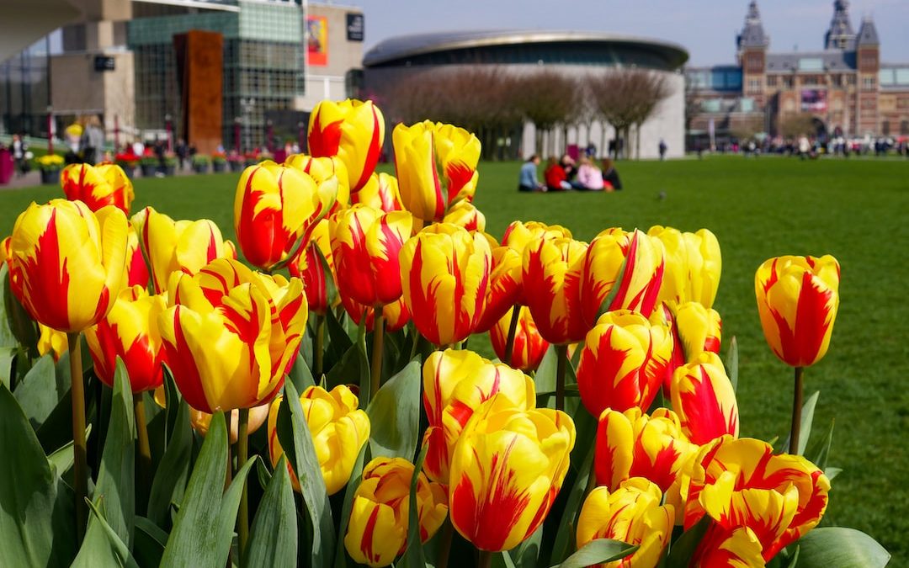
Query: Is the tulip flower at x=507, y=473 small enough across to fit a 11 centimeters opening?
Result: yes
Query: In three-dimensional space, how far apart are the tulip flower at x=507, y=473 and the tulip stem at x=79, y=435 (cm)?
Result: 22.8 centimeters
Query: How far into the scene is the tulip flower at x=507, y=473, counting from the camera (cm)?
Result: 80.7 centimeters
